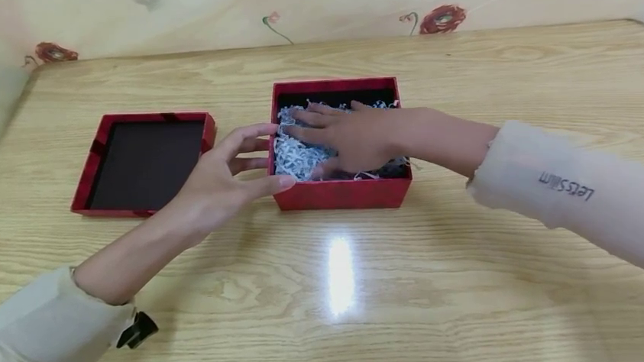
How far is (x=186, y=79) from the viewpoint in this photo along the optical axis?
55.4cm

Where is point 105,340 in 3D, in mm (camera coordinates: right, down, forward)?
(-167, 135, 290)

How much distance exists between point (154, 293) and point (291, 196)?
0.652 feet

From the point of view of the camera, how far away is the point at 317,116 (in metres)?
0.406

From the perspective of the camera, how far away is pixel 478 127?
27.7cm

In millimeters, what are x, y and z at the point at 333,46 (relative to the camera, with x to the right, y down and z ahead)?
(19, -243, 570)

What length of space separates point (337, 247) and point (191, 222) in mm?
187

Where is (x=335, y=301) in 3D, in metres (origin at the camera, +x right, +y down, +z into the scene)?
(0.014, 0.142, 0.407)

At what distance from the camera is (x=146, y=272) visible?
0.981 feet

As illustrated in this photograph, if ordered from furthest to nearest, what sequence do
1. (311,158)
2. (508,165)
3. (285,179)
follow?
1. (311,158)
2. (285,179)
3. (508,165)

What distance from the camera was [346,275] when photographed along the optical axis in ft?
1.365

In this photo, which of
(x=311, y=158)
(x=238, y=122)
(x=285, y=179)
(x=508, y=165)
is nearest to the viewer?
(x=508, y=165)

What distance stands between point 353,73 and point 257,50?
0.570ft

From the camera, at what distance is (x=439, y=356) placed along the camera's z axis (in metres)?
0.382

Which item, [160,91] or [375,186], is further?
[160,91]

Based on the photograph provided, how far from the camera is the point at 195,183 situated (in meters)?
0.314

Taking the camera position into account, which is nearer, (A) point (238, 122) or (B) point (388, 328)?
(B) point (388, 328)

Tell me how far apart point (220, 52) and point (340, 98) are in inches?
10.69

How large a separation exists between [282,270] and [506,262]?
246 millimetres

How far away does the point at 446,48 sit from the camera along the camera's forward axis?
54.6cm

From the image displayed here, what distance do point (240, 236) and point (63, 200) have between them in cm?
25.2

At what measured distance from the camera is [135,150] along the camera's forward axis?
0.531 metres
